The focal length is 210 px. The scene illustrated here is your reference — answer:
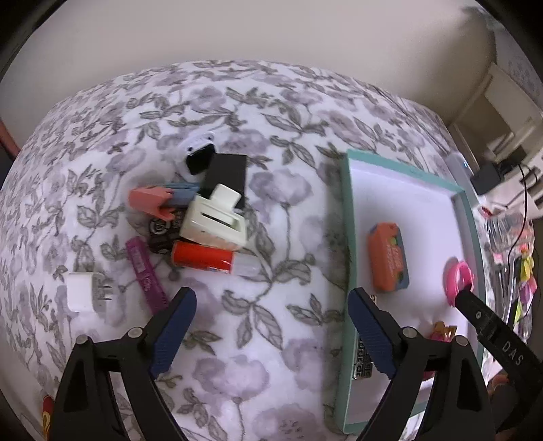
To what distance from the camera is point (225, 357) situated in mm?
154

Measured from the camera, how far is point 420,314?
17.5cm

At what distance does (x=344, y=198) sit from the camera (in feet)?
0.689

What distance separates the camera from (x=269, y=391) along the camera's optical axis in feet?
0.475

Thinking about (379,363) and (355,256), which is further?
(355,256)

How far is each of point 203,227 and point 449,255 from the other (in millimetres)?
301

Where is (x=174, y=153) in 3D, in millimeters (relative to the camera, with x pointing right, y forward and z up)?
(-120, 228, 99)

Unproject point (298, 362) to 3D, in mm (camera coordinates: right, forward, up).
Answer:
(25, 157, -114)

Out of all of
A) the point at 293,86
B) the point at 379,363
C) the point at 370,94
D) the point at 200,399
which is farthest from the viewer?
the point at 370,94

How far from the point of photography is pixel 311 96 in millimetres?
293

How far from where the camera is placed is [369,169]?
0.760ft

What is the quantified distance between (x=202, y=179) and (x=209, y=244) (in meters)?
0.088

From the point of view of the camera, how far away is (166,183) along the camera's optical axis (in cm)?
21.1

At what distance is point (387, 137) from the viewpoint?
0.277m

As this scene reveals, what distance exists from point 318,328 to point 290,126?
0.816ft

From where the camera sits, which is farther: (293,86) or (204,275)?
(293,86)

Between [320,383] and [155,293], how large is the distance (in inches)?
6.68

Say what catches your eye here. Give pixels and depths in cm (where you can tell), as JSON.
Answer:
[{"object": "purple bar", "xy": [146, 271], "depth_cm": 16.5}, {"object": "salmon clip", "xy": [152, 203], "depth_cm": 14.8}, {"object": "white plug adapter", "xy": [85, 291]}, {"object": "red glue stick", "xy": [207, 259], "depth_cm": 16.3}, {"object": "black box", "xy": [225, 176], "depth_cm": 18.7}]
